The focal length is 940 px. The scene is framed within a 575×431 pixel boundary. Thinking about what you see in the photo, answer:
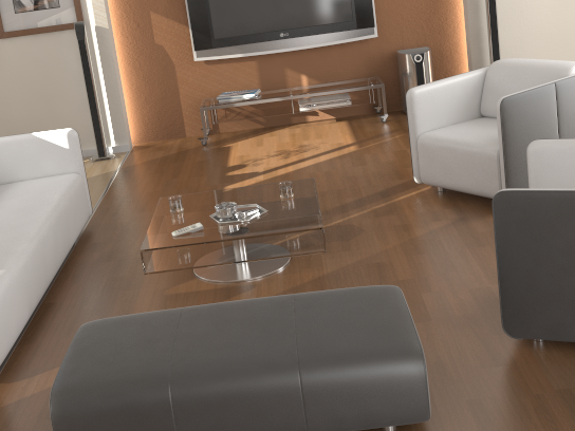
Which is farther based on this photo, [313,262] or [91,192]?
[91,192]

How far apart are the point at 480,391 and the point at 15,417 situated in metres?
1.80

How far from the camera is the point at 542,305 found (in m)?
3.66

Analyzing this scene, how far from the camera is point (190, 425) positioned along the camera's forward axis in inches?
126

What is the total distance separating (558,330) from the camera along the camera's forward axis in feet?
12.1

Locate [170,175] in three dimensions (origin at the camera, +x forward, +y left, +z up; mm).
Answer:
(7067, 885, 301)

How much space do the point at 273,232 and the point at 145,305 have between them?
74 cm

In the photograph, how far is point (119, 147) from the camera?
8.04m

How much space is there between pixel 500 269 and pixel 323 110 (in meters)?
4.74

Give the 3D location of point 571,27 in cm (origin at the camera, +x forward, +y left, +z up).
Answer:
(784, -238, 157)

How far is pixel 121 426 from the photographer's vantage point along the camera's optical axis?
3.19 m

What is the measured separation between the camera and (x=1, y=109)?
7.94 m

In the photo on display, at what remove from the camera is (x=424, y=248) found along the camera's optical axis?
16.3ft

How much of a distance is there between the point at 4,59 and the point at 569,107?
4.72 metres

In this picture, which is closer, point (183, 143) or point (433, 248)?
point (433, 248)

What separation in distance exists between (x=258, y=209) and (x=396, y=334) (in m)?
1.78

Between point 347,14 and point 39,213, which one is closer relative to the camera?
point 39,213

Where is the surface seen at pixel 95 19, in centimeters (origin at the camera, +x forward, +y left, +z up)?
(773, 161, 164)

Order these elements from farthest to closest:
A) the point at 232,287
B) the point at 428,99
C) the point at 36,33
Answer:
the point at 36,33
the point at 428,99
the point at 232,287

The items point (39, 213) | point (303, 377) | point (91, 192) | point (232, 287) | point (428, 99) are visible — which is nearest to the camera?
point (303, 377)

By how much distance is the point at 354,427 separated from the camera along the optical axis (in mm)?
3220

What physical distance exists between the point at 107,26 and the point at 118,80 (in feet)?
1.57

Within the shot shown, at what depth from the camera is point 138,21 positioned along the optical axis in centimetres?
798
